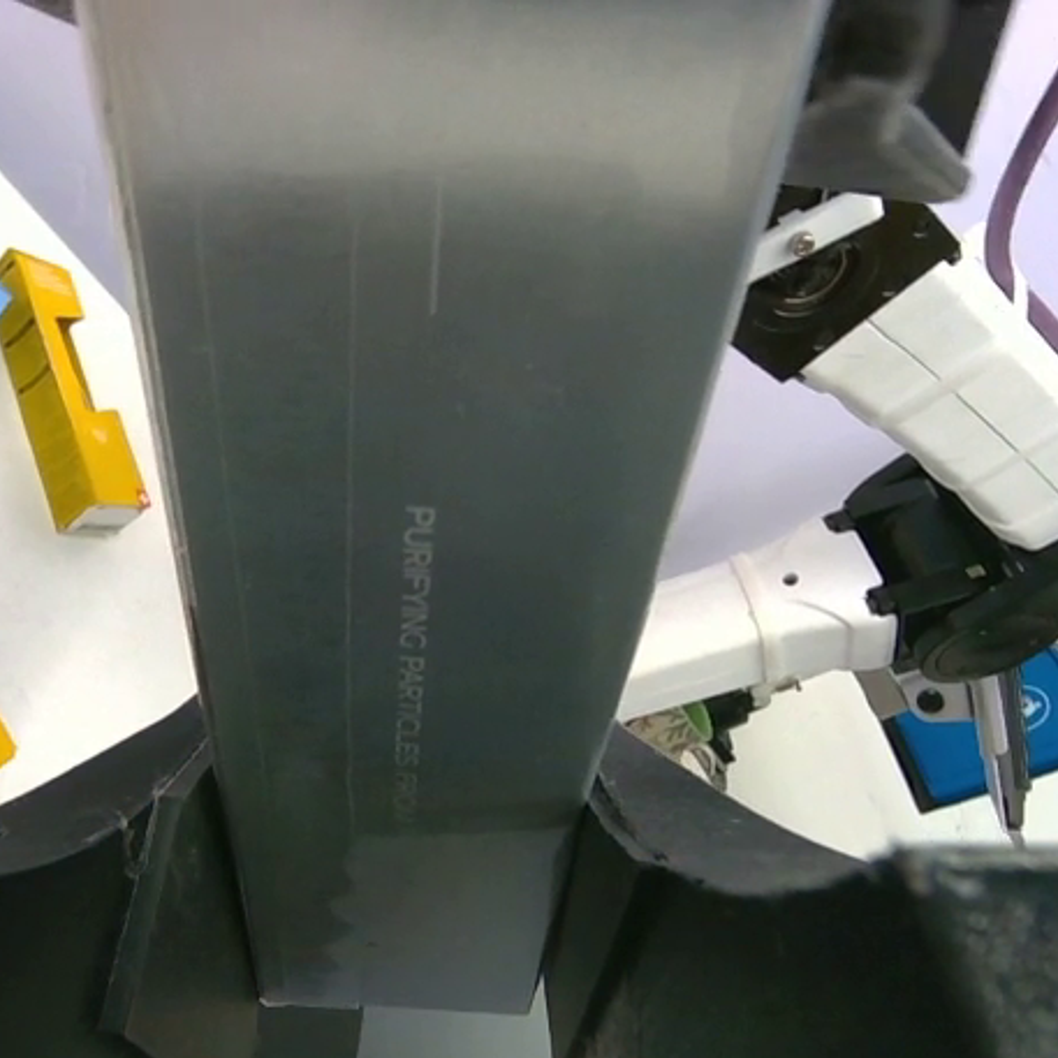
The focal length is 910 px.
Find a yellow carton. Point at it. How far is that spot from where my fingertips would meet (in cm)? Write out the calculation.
Where the fingertips would meet: at (406, 670), depth ≈ 14.9 cm
Yellow carton: at (79, 441), depth ≈ 46.7 cm
Forward = object depth − fingertip depth = 46.7 − 14.9 = 31.8 cm
Right of the fingertips ≈ -17.9 cm
Down from the fingertips ≈ -8.1 cm
Straight-line distance = √(forward² + right² + down²) = √(31.8² + (-17.9)² + (-8.1)²) = 37.4 cm
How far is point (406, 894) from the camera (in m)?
0.109
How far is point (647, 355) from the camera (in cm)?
6.2
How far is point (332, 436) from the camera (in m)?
0.067
